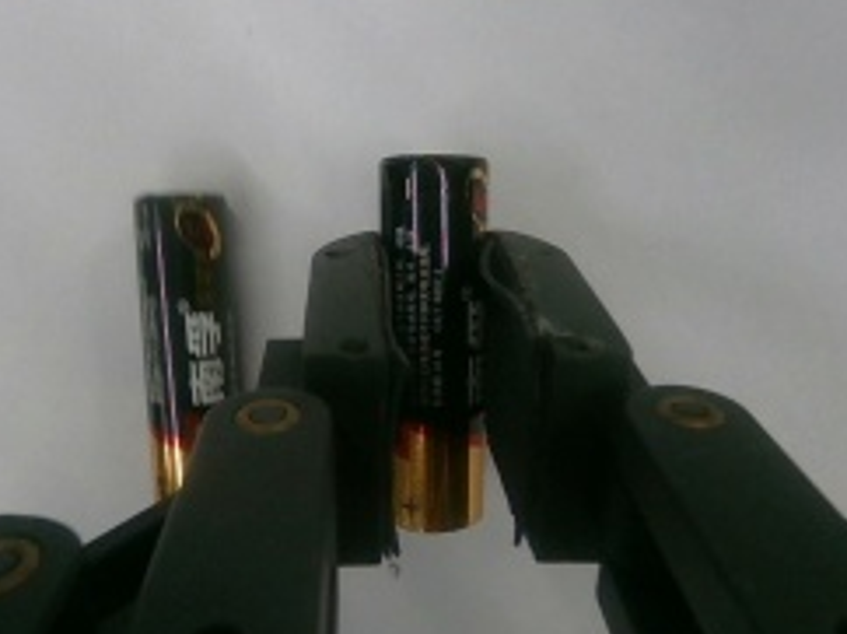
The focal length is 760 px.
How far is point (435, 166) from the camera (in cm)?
9.9
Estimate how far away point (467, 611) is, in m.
0.126
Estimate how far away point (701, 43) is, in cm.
11.2
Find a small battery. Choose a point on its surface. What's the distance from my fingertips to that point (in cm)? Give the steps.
Where the fingertips would meet: at (437, 359), depth ≈ 11.2 cm
Small battery: at (190, 317), depth ≈ 11.2 cm
Ahead = object depth − fingertip depth = 11.2 − 11.2 = 0.0 cm
Right of the fingertips ≈ -3.6 cm
Down from the fingertips ≈ -0.6 cm
Total distance = √(ahead² + right² + down²) = √(0.0² + (-3.6)² + (-0.6)²) = 3.6 cm
